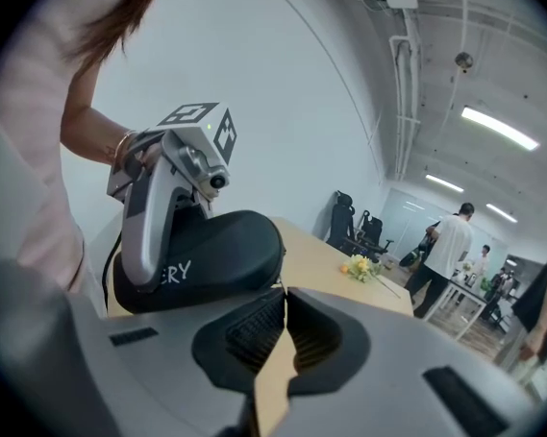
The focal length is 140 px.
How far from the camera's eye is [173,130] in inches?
4.71

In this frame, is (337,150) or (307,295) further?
(337,150)

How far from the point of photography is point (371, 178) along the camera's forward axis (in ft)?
8.672

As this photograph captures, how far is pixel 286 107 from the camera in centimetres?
78.2

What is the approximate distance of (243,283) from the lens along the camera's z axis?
102 mm

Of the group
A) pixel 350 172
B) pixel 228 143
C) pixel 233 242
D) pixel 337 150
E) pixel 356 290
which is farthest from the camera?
pixel 350 172

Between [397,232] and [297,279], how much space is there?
16.068ft

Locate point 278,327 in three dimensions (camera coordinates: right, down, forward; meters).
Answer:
(0.002, 0.064, 0.074)

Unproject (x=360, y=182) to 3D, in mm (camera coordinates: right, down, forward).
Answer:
(1494, -635, 2216)

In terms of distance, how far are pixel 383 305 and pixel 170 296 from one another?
2.043 feet

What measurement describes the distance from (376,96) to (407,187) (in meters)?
3.533

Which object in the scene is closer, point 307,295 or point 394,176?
point 307,295

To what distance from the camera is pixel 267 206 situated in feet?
3.475

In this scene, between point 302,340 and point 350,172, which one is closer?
point 302,340

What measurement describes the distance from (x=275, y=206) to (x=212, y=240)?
3.328 feet

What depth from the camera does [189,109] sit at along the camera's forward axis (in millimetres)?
134

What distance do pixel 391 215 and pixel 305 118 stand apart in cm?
465.5

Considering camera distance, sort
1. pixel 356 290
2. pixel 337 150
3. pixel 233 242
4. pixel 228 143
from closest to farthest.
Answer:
pixel 233 242
pixel 228 143
pixel 356 290
pixel 337 150

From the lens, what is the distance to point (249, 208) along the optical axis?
956 mm

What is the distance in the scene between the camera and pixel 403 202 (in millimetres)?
3572

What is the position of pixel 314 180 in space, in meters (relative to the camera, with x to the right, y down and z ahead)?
(0.390, -0.367, 1.314)

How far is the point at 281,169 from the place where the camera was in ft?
3.250

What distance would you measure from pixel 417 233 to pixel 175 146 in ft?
17.408
